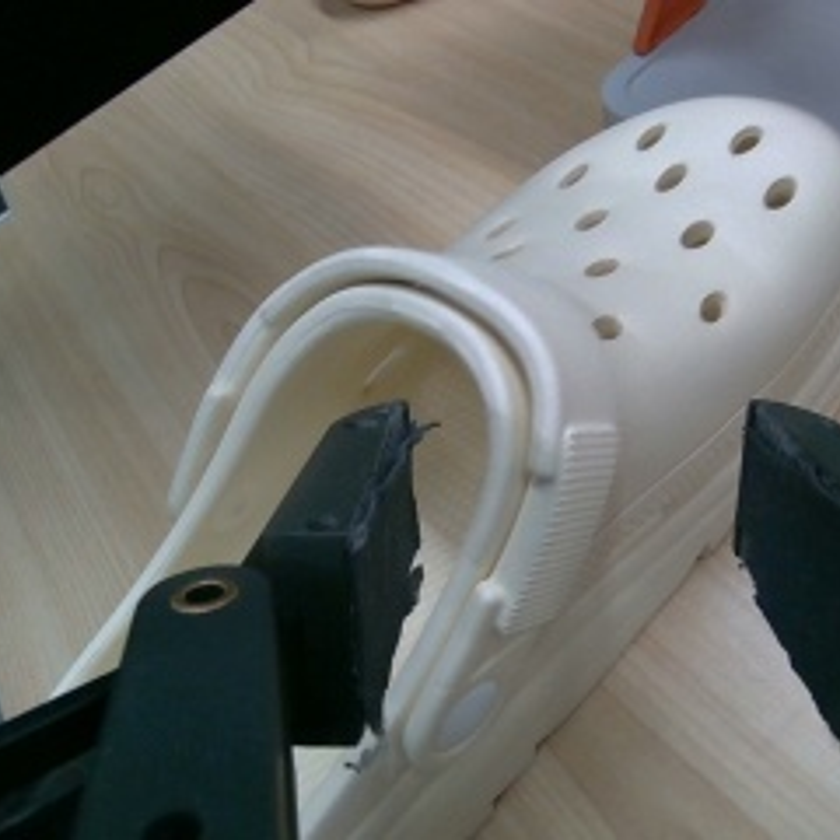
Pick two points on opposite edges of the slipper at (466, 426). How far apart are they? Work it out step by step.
Physical span ≈ 11.4 cm
Edges: (294, 278), (665, 598)
Span in the image = √((665 - 294)² + (598 - 278)²) = 490 px
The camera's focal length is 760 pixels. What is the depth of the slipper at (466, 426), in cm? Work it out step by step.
Distance = focal length × physical span / span in the image = 760 × 11.4 / 490 = 17.7 cm
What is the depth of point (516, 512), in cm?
13.4
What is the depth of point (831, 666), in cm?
7.7
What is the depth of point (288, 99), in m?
0.37
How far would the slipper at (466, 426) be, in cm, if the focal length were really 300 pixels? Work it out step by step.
Distance = focal length × physical span / span in the image = 300 × 11.4 / 490 = 7.0 cm
